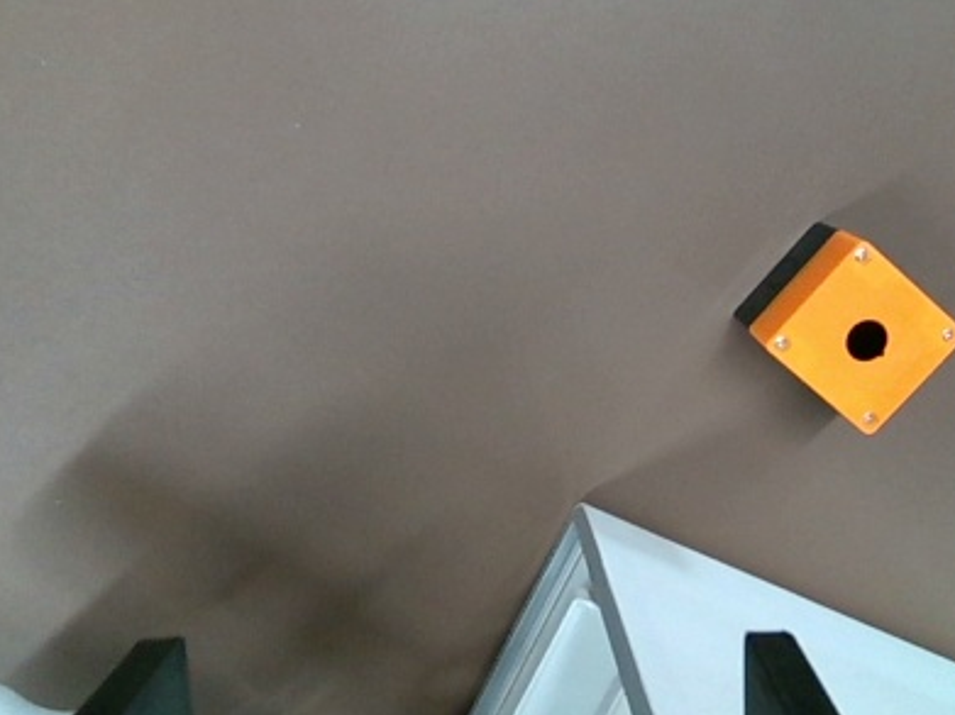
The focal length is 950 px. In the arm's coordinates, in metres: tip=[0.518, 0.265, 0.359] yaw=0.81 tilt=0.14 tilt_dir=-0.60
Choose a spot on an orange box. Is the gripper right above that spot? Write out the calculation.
Orange box: at (841, 316)
Spot straight below the gripper: (486, 254)
Gap right in the picture ≈ 0.176 m
Gap up in the picture ≈ -0.022 m
Picture right, in the arm's axes = (cos(yaw), sin(yaw)) = (cos(0.81), sin(0.81)) = (0.689, 0.724)
Picture up, in the arm's axes = (-sin(yaw), cos(yaw)) = (-0.724, 0.689)
Move = gap right × picture right + gap up × picture up = 0.176 × (0.689, 0.724) + (-0.022) × (-0.724, 0.689) = (0.137, 0.112) m
New position = tip + move = (0.518, 0.265) + (0.137, 0.112) = (0.655, 0.377) m
Distance to move = √(0.137² + 0.112²) = 0.177 m
Lined up (within 0.02 m)? 0.177 ≥ 0.02, so no
